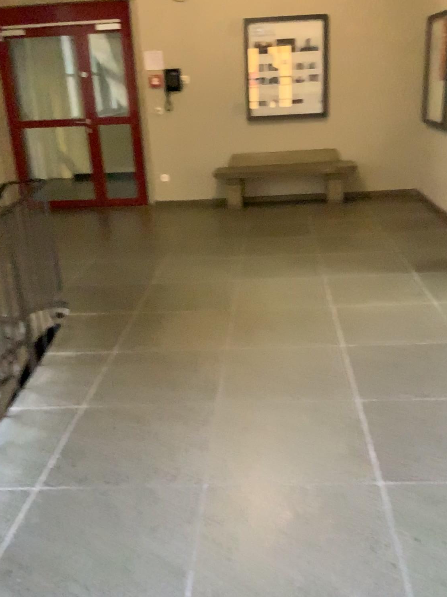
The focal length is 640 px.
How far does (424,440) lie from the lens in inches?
107

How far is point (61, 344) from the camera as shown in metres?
3.99

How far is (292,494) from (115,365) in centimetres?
153

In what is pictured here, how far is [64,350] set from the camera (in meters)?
3.90

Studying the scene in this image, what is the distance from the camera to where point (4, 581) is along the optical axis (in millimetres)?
2092

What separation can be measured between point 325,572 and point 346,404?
3.66 ft

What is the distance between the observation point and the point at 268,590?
78.2 inches

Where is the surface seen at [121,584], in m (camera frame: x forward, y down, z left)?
(2.04, 0.92, 0.33)

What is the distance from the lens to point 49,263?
4097mm

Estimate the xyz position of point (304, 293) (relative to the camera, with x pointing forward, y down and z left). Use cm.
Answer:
(460, -3, -58)

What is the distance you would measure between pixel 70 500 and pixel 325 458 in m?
1.04

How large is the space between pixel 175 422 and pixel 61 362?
40.9 inches

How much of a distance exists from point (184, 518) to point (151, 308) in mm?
2270

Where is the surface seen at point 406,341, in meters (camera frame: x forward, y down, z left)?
(3.69, 0.25, -1.06)

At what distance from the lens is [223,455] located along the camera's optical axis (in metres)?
2.73

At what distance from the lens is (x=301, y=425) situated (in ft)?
9.55

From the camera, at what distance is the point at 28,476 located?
266 cm
